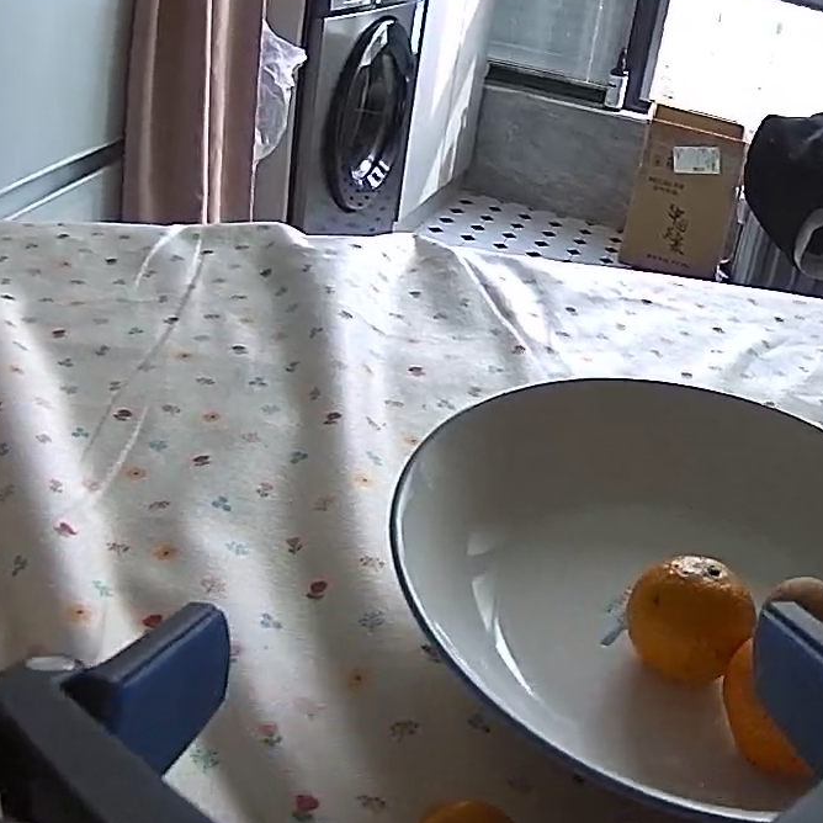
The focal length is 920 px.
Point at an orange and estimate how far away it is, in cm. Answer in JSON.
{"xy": [693, 611], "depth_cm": 25.5}
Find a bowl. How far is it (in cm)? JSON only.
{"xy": [529, 511], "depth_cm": 31.6}
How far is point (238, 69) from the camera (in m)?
1.234
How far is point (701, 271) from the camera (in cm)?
248.9
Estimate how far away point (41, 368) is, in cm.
35.8
